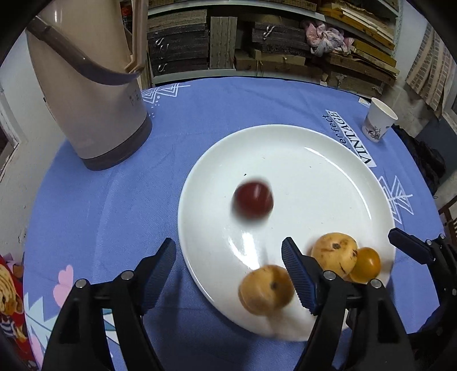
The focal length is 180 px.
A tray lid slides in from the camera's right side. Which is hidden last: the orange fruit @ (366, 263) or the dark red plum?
the dark red plum
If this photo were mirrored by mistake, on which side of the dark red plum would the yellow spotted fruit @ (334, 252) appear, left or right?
left
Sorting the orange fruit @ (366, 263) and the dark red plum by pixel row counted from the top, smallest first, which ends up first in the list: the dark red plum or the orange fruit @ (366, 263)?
the dark red plum
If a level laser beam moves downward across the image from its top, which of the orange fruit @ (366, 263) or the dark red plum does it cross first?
the dark red plum
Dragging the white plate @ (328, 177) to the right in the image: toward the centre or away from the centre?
away from the centre
